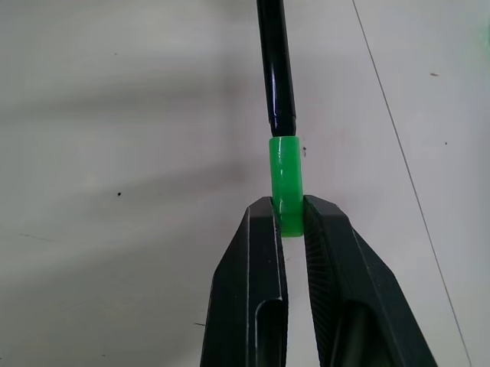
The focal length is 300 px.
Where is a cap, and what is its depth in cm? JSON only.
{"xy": [286, 183], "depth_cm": 9.7}
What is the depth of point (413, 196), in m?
0.241
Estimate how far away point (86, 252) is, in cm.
14.4
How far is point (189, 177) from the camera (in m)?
0.170
